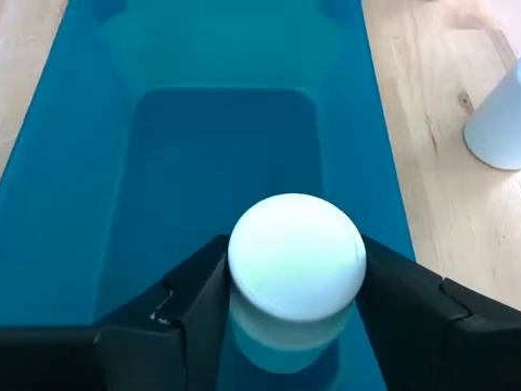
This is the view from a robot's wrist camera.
### Up or down from the gripper's aim in the wrist cam: how far to the glossy teal basket near (49, 206)?
up 0.6 cm

### How much approach distance remains between the fingertips and the glossy teal basket near (49, 206)?
2.3 cm

### Lateral offset direction of the glossy teal basket near (49, 206) relative to the TCP: left or right?
left

### In 3D, how far are the fingertips from the smooth round-capped white pill bottle near (297, 261)?
1.9 cm

